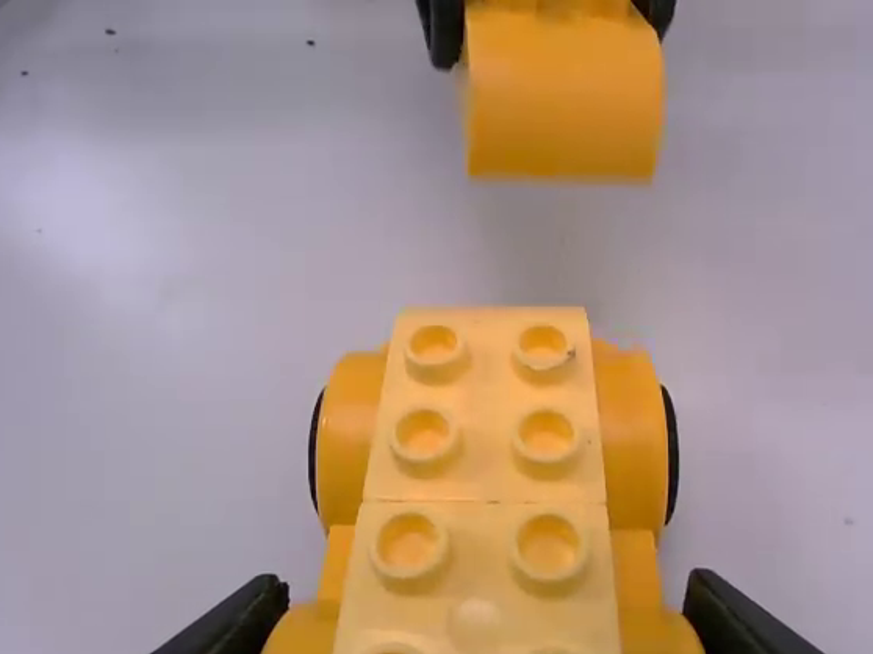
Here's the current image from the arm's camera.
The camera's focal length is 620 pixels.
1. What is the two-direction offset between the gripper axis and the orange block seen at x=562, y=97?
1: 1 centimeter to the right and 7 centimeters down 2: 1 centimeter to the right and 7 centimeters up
2
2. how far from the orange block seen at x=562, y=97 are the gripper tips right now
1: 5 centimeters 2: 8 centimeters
2
